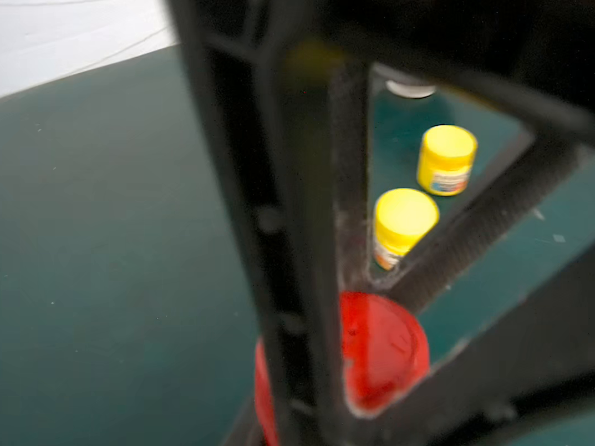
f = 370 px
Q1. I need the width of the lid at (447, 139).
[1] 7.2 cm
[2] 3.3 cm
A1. 2

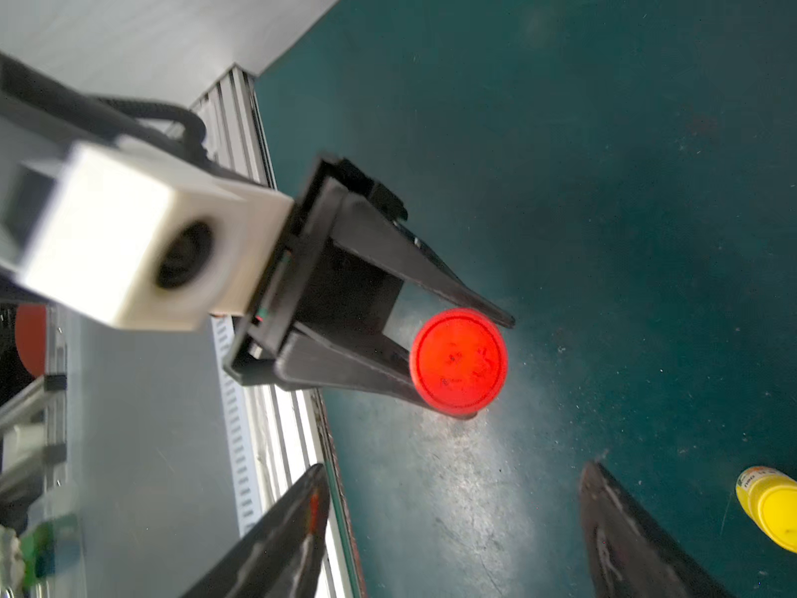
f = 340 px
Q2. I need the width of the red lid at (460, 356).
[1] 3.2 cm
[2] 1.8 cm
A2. 1

